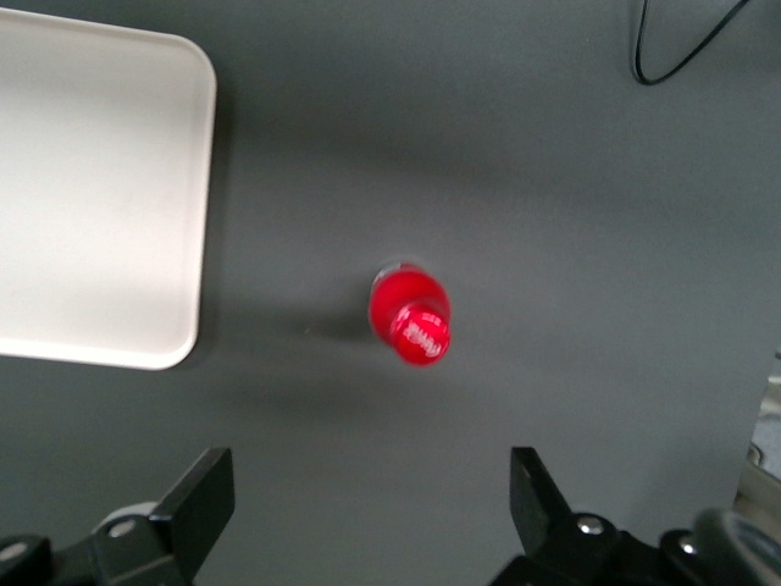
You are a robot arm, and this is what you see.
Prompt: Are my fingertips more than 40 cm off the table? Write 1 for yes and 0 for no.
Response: 0

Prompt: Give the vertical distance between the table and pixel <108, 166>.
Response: 0.0 cm

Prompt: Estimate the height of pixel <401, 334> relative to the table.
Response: 17.5 cm

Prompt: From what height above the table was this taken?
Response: 39.3 cm

